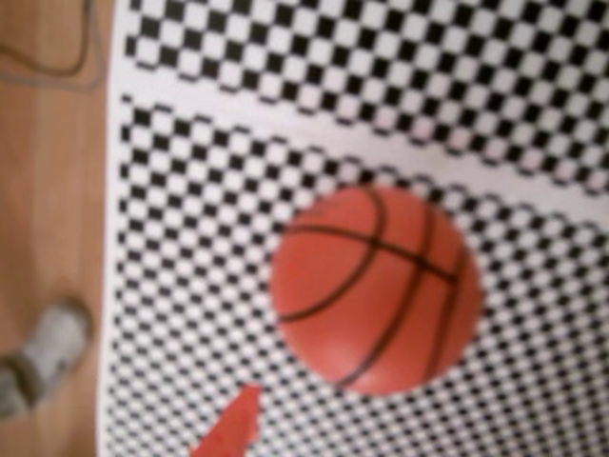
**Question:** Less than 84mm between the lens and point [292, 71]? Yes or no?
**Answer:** No

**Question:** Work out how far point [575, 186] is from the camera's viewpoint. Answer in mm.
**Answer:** Around 119mm

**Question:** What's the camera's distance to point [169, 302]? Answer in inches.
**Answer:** Around 6in

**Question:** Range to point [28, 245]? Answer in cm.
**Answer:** Around 76cm

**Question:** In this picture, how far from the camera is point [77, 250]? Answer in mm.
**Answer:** Around 752mm

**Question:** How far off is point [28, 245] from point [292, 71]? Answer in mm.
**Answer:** Around 907mm

